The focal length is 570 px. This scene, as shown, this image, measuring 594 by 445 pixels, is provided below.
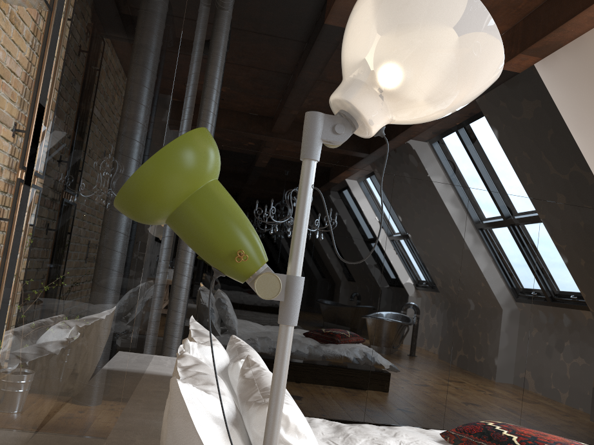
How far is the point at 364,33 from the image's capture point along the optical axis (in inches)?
33.5

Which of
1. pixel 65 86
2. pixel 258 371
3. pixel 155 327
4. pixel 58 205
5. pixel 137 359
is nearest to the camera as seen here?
pixel 65 86

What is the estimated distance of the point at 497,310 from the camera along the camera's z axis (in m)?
4.72

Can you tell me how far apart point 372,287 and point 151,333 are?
2.11 metres

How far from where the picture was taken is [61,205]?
2.77ft

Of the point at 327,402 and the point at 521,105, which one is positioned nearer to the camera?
the point at 327,402

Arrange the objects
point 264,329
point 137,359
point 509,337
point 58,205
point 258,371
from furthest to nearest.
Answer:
point 509,337
point 264,329
point 137,359
point 258,371
point 58,205

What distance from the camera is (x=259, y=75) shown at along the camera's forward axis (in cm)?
455

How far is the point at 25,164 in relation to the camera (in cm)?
357

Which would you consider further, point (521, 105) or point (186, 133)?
point (521, 105)

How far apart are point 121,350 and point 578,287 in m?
4.24

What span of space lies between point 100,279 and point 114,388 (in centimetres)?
67

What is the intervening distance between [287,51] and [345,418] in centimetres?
295

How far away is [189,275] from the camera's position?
4145 mm

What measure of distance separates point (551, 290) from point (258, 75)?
3023 millimetres

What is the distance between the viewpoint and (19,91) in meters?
3.52

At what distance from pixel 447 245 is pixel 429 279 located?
1.06ft

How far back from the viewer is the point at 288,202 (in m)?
4.51

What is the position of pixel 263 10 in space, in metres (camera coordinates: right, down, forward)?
(-0.27, -1.70, 4.59)

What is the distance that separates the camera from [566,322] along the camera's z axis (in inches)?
189

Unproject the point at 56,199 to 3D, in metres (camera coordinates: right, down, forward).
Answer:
(-0.34, -0.03, 0.81)

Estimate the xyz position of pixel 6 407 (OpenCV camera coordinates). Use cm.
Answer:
(-37, 24, 73)
